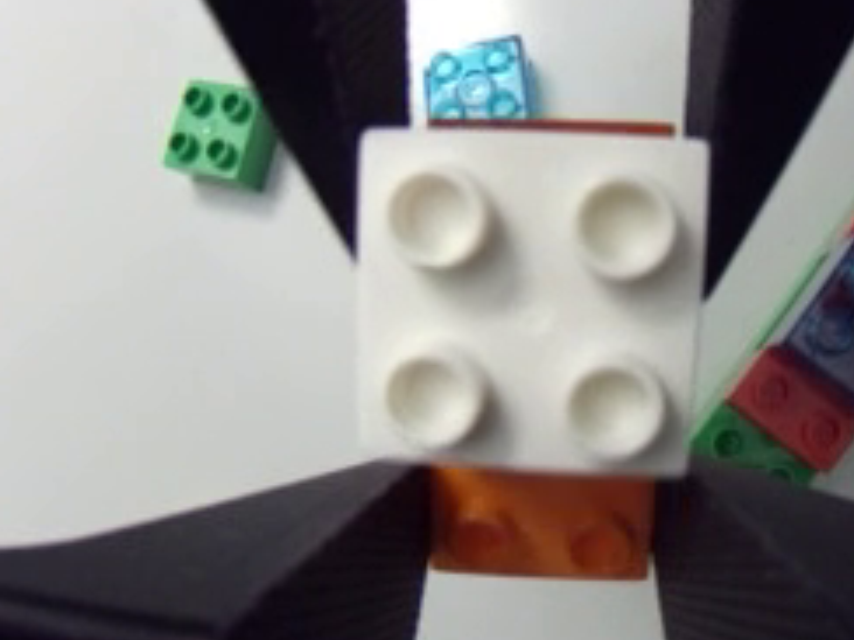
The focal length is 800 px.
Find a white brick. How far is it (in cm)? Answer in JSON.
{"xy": [526, 306], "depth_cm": 7.1}
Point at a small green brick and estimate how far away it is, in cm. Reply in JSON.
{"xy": [211, 131], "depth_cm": 24.5}
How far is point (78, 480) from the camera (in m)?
0.251
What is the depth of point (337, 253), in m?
0.251
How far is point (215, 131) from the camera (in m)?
0.244
